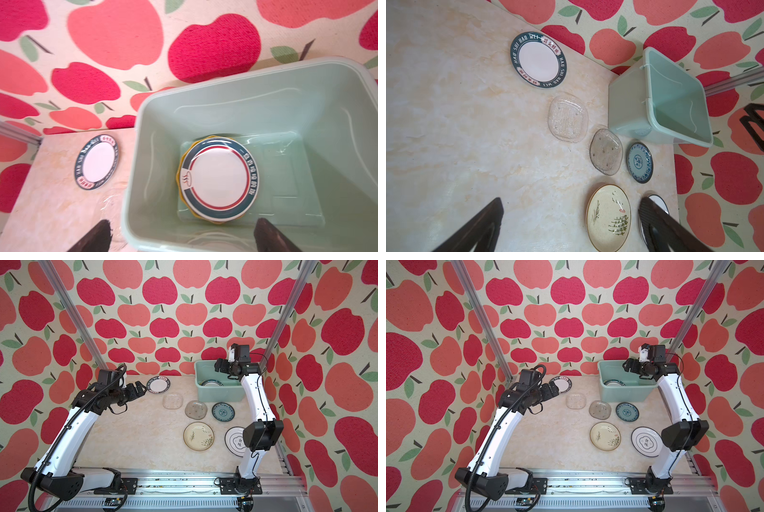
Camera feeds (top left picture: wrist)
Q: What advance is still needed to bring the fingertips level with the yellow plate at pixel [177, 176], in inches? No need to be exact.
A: 11 in.
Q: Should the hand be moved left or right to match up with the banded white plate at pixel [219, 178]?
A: Right.
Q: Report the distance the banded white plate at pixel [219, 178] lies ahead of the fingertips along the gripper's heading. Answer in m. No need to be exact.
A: 0.24 m.
